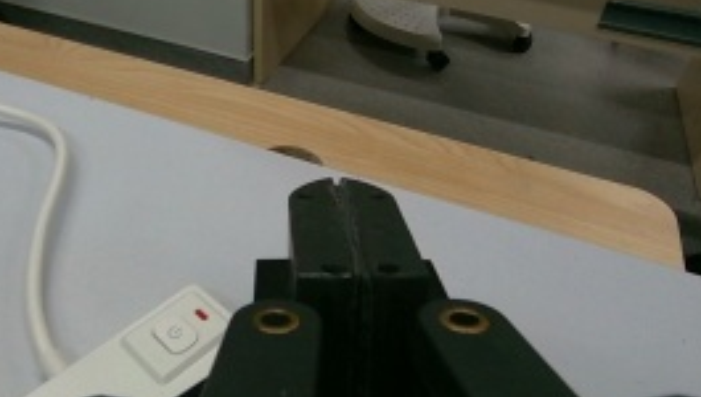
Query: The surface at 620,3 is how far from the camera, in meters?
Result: The surface at 620,3 sits about 1.276m away.
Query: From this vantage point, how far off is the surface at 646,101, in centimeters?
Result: Around 185.0cm.
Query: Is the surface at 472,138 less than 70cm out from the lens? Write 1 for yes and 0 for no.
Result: 0
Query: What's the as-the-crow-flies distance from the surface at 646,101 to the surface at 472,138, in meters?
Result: ~0.651m
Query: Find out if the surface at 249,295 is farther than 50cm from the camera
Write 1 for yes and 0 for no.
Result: 0
